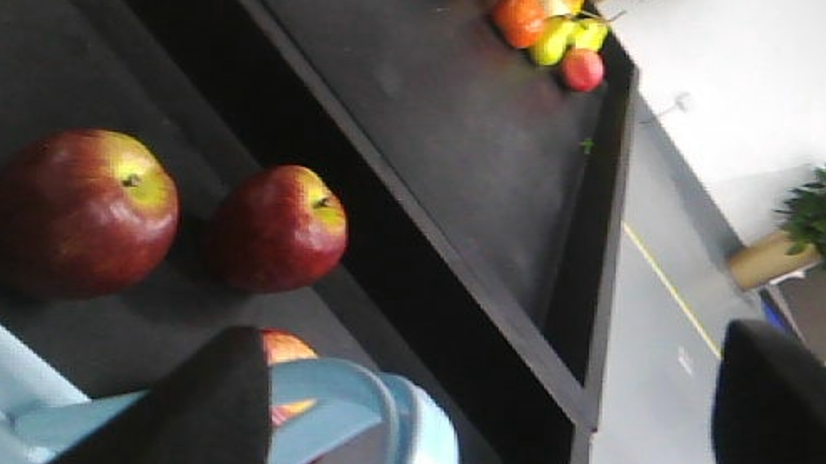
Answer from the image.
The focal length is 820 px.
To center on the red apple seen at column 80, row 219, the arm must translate left.
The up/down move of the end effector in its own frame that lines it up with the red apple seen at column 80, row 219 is 8.1 centimeters down.
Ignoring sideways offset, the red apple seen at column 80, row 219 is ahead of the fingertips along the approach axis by 23.0 centimeters.
